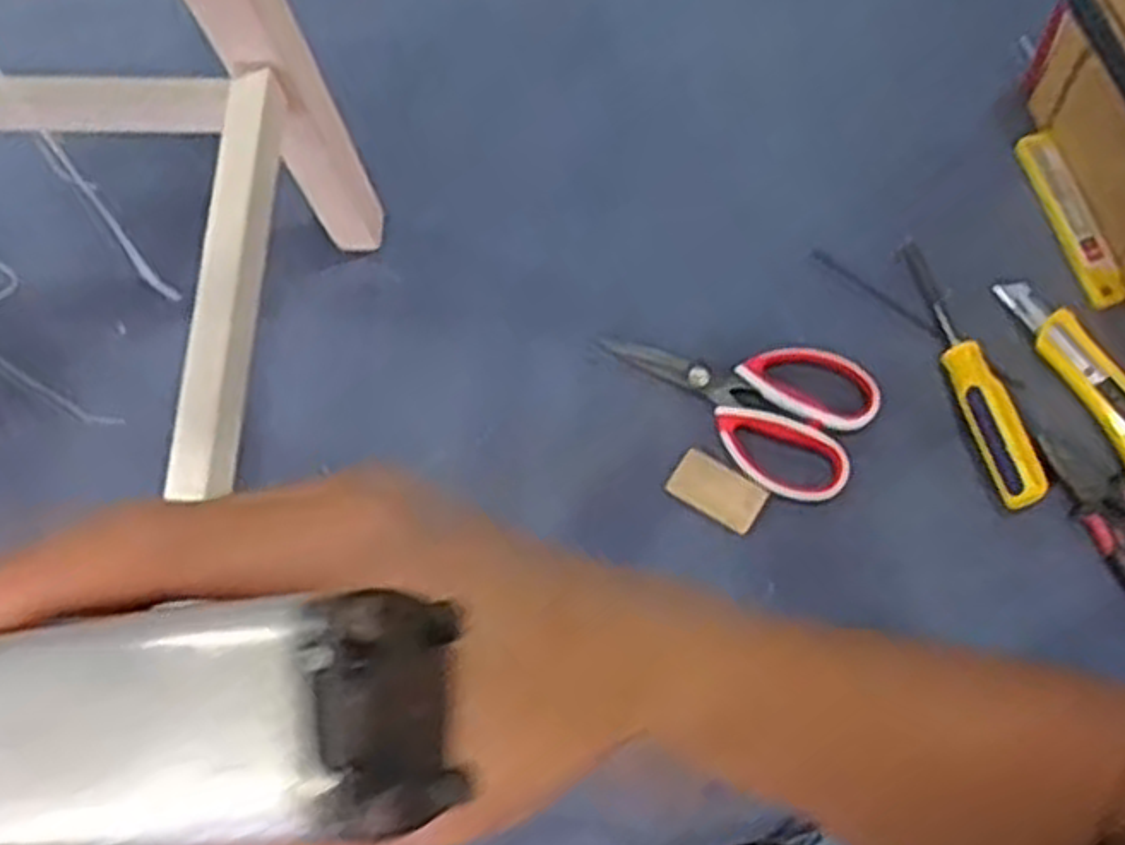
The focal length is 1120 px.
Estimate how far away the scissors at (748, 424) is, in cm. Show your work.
Edges: (617, 361), (867, 369)
Real size across the line of sight ≈ 16.6 cm
Size in pixels = √((867 - 617)² + (369 - 361)²) = 250 px
Distance = focal length × real size / size in pixels = 1120 × 16.6 / 250 = 74.4 cm
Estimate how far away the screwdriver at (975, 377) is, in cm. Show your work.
Edges: (913, 243), (1030, 510)
Real size across the line of sight ≈ 19.0 cm
Size in pixels = √((1030 - 913)² + (510 - 243)²) = 292 px
Distance = focal length × real size / size in pixels = 1120 × 19.0 / 292 = 72.9 cm
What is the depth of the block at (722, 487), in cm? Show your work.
Edges: (675, 467), (758, 519)
Real size across the line of sight ≈ 6.4 cm
Size in pixels = √((758 - 675)² + (519 - 467)²) = 98 px
Distance = focal length × real size / size in pixels = 1120 × 6.4 / 98 = 73.1 cm
